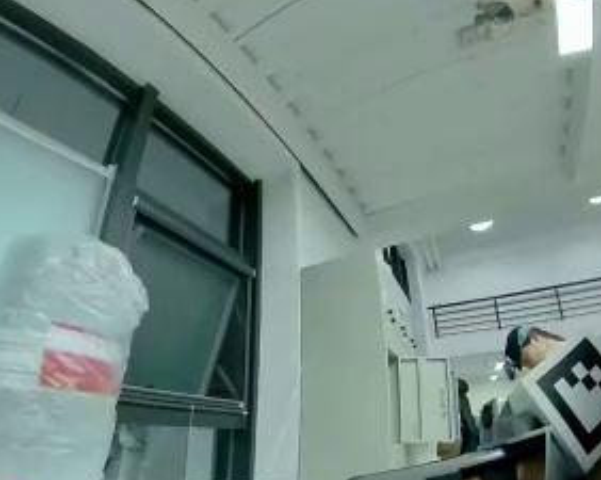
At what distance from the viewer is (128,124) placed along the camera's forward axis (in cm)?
153.2

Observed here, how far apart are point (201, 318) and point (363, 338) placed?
0.88 m

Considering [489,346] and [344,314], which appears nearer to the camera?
[344,314]

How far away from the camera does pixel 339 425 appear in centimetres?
135.8

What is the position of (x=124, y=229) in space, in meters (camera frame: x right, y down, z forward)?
(-0.712, -0.073, 1.213)

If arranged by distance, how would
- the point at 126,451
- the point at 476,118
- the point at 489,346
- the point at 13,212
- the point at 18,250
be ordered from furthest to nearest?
the point at 489,346 > the point at 476,118 > the point at 126,451 > the point at 13,212 > the point at 18,250

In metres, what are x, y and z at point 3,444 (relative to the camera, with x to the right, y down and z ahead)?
(-0.416, 0.270, 0.263)

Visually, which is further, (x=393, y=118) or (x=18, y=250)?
(x=393, y=118)

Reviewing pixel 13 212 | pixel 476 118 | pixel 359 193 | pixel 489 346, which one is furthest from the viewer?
pixel 489 346

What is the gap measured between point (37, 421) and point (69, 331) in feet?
0.49

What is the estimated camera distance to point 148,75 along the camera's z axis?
164.9 centimetres

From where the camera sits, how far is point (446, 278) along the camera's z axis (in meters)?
7.35

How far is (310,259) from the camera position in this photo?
212.2 centimetres

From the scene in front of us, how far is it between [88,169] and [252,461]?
5.476 feet

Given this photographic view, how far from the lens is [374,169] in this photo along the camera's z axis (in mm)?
2899

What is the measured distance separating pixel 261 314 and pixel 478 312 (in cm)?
678.2

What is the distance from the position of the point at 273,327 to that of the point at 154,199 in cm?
94.9

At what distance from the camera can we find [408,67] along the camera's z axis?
208.3 centimetres

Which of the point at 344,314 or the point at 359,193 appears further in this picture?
the point at 359,193

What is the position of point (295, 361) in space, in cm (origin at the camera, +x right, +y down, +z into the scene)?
(-1.2, 63.4, 161.9)

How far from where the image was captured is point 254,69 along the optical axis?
205.0 cm

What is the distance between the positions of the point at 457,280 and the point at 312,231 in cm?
610.3

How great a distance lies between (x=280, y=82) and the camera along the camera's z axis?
85.24 inches
